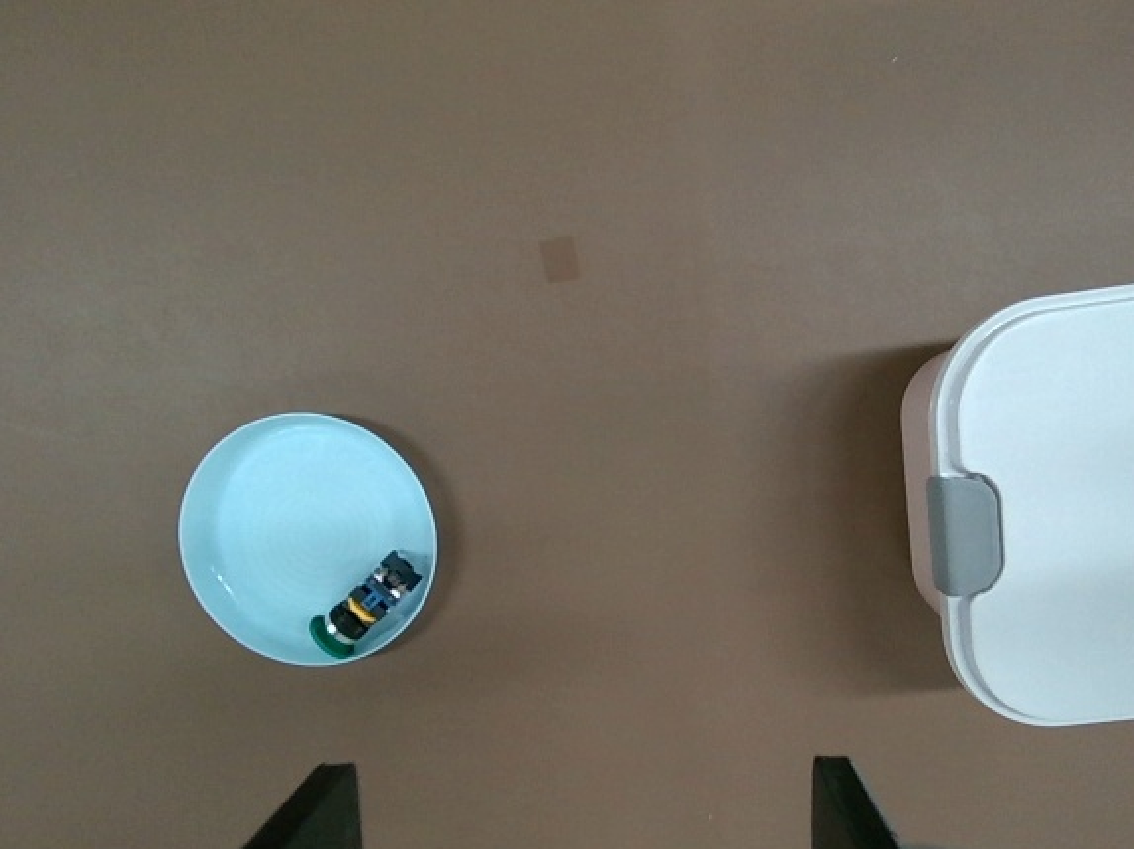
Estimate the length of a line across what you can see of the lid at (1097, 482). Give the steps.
Actual size ≈ 23.3 cm
Edges: (1097, 291), (1097, 721)
Apparent size = 721 - 291 = 430 px
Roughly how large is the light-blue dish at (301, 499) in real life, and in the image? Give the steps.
Actual size ≈ 18.5 cm
Edges: (215, 447), (400, 631)
Apparent size = sqrt((400 - 215)^2 + (631 - 447)^2) = 261 px
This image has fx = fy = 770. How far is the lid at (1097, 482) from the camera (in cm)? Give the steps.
Depth = focal length * actual size / apparent size = 770 * 23.3 / 430 = 41.7 cm
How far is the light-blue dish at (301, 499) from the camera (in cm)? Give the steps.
Depth = focal length * actual size / apparent size = 770 * 18.5 / 261 = 54.6 cm
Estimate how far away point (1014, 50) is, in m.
0.520
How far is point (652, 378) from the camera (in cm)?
55.0
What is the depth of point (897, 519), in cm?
56.4
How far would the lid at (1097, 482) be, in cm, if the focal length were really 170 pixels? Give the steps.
Depth = focal length * actual size / apparent size = 170 * 23.3 / 430 = 9.2 cm
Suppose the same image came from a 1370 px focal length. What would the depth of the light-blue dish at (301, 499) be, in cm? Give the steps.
Depth = focal length * actual size / apparent size = 1370 * 18.5 / 261 = 97.1 cm
